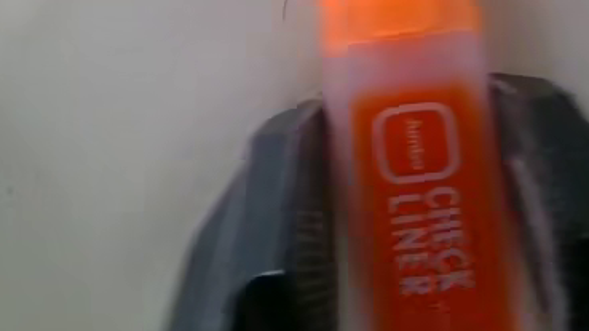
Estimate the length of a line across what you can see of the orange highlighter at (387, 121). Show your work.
Actual span ~ 2.3 cm
Edges: (331, 131), (488, 104)
Span in pixels = sqrt((488 - 331)**2 + (131 - 104)**2) = 159 px
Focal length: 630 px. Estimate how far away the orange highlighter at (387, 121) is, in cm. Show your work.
Distance = focal length * actual span / span in pixels = 630 * 2.3 / 159 = 9.1 cm
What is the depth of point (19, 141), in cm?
10.6
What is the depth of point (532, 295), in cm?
8.6
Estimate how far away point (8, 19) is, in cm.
11.3
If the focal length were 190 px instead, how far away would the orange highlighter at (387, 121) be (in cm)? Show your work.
Distance = focal length * actual span / span in pixels = 190 * 2.3 / 159 = 2.7 cm
